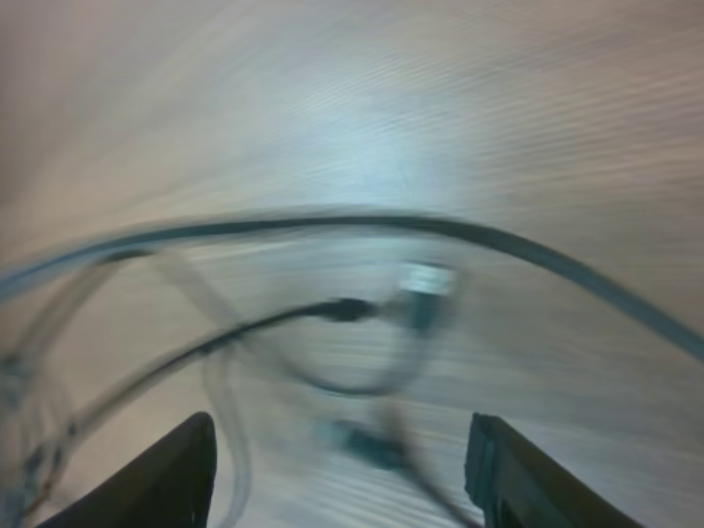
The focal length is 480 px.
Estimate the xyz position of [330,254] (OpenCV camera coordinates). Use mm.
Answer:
(-11, -5, 239)

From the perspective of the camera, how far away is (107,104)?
373 millimetres

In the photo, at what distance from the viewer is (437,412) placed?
0.685ft

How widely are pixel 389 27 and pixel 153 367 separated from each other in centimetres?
30.2

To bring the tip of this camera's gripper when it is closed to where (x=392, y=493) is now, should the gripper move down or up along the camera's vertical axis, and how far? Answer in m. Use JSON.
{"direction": "down", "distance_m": 0.077}

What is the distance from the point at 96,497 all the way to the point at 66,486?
599 millimetres

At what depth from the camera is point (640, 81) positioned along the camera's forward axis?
5.84 inches

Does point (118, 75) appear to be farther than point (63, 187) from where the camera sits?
No

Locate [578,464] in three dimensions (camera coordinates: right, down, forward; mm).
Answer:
(83, 73, 173)

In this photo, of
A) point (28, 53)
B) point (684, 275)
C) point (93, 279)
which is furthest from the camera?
point (28, 53)

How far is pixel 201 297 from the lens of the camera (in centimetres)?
31.7

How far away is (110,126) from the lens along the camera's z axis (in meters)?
0.373

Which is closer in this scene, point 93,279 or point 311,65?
point 311,65

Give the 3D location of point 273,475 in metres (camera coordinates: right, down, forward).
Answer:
(-0.048, 0.129, 0.288)

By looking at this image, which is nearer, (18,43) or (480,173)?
(480,173)

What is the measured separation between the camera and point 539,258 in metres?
0.174

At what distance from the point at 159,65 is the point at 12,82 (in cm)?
30.6

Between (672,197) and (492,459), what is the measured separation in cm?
11.2

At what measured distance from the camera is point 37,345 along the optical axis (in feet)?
1.788

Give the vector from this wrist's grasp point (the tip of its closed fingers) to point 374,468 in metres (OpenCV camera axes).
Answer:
(0.012, 0.067, 0.141)

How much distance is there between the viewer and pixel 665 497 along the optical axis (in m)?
0.156

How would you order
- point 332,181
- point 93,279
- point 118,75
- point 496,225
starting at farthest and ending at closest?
point 93,279 > point 118,75 > point 332,181 > point 496,225

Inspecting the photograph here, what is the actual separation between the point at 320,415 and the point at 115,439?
11.00 inches

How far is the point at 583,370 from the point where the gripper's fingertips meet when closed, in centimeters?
11.1

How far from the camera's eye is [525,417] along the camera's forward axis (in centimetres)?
18.4

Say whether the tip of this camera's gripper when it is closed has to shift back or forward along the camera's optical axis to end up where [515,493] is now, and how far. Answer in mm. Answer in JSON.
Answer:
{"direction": "back", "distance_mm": 21}

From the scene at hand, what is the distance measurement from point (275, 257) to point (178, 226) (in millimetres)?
100
